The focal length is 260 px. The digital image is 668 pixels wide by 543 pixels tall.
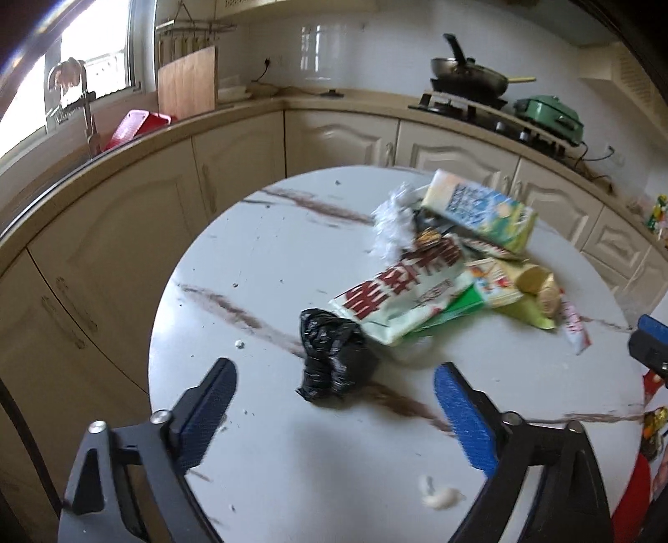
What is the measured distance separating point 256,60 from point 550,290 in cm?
173.2

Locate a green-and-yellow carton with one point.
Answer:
(479,208)

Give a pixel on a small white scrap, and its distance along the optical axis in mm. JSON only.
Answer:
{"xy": [440, 497], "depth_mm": 129}

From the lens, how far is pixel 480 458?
6.4 centimetres

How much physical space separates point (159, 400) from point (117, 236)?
450 mm

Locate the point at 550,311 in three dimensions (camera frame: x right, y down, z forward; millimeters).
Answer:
(241, 34, 229)

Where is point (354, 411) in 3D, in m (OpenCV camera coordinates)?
(0.012, 0.095, 0.177)

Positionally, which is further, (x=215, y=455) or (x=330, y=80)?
(x=330, y=80)

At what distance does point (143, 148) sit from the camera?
401 mm

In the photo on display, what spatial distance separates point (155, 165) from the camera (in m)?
0.449

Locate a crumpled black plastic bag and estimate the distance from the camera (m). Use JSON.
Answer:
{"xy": [334, 359], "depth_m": 0.171}

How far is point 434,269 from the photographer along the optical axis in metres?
0.255

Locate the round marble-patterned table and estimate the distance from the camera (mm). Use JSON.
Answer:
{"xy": [259, 267], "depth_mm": 274}

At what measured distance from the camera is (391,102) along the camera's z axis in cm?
86.8

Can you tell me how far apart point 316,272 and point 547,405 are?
27.2 cm

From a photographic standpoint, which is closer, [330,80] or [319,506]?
[319,506]

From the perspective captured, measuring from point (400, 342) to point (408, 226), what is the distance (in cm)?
14.7

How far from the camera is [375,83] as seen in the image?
112.2 cm

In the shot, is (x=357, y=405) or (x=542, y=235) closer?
(x=357, y=405)

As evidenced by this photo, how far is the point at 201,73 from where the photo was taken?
633 millimetres

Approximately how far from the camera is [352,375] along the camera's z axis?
16.9 centimetres
